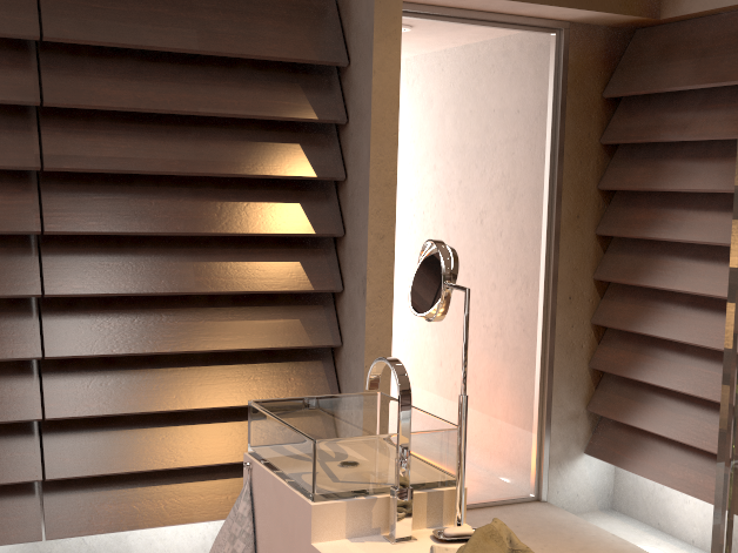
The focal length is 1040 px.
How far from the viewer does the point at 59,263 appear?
3.20 meters

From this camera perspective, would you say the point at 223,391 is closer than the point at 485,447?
Yes

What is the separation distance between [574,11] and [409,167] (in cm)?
86

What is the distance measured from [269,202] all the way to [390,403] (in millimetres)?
1203

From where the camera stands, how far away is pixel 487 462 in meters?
4.29

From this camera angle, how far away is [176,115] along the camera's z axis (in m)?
3.37

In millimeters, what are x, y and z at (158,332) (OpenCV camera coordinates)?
(-671, 180, 3330)

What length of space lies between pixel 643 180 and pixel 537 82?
1.91 ft

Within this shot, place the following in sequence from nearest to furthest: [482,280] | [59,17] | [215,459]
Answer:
[59,17] < [215,459] < [482,280]

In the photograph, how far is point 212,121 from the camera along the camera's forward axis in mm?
3410

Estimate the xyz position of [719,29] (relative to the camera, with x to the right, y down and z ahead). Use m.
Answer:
(1.31, -0.92, 3.88)

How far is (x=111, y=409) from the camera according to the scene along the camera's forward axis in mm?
3264

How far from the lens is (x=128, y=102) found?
3205mm

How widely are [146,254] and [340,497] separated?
1509 mm

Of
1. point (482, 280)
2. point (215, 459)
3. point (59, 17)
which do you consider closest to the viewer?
point (59, 17)

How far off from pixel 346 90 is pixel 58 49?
931mm

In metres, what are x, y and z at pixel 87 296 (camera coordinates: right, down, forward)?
(-0.88, 0.06, 3.29)

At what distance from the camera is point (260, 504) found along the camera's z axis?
7.58ft

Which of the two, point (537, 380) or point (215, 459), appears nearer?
point (215, 459)

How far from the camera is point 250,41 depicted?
3.37 meters

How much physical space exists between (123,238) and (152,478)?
0.79 metres

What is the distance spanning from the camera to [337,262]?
11.9 ft

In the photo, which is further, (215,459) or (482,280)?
(482,280)
